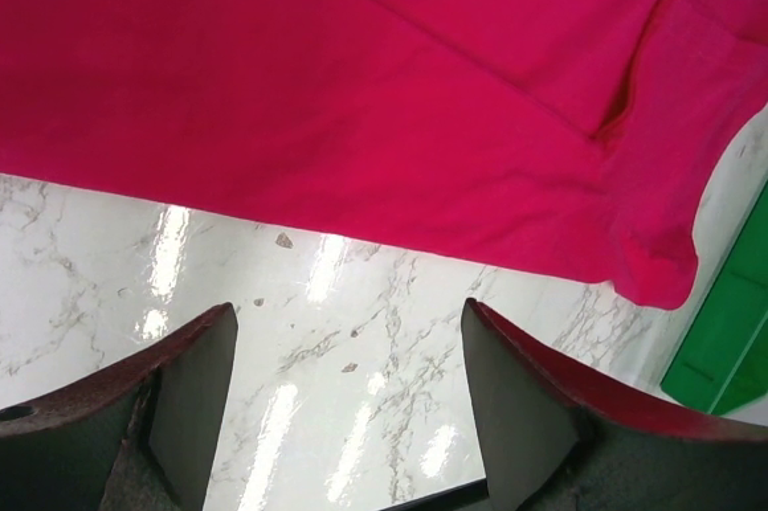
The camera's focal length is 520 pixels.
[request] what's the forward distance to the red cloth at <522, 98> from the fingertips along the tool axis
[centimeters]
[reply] Projected onto the approach axis, the distance from the fingertips to the red cloth at <522, 98> comes to 17.0cm.
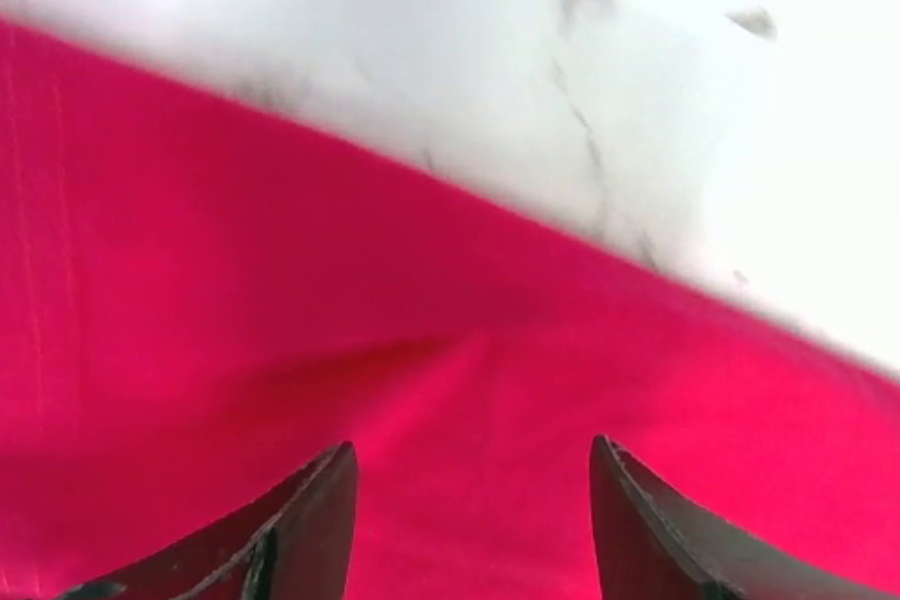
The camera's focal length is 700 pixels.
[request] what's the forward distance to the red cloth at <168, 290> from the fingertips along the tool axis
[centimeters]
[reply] Projected onto the approach axis, the distance from the fingertips to the red cloth at <168, 290> comes to 2.8cm.
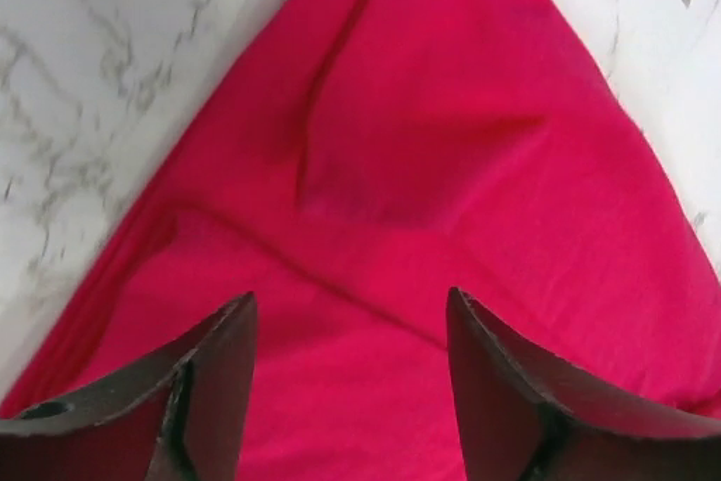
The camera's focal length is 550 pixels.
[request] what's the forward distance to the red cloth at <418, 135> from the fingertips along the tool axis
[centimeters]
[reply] Projected onto the approach axis, the distance from the fingertips to the red cloth at <418, 135> comes to 7.5cm.
